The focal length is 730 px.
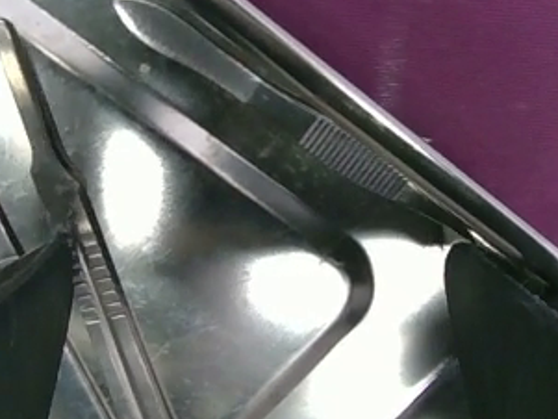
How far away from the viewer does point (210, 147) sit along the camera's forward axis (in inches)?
5.77

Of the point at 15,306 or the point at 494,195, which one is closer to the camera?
the point at 15,306

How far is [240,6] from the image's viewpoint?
5.33 inches

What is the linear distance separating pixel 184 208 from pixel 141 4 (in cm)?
4.2

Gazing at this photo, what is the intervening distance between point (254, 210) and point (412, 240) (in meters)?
0.03

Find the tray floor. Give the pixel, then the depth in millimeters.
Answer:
(269,290), 159 millimeters

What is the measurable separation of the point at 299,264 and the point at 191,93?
43 millimetres

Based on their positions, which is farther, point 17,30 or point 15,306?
point 17,30

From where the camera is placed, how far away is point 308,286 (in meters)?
0.16

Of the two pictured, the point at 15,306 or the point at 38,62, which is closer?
the point at 15,306

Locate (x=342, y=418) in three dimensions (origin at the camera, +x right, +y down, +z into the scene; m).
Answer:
(0.014, 0.048, 0.172)

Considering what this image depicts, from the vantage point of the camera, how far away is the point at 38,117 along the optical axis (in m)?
0.14

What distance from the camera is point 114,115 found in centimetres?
14.4

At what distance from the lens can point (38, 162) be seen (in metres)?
0.15

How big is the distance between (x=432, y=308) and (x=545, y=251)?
2.7cm

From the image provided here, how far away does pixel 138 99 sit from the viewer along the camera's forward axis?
143mm

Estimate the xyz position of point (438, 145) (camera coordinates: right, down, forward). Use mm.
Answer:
(33, -13, 150)

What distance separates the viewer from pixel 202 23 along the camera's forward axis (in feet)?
0.45
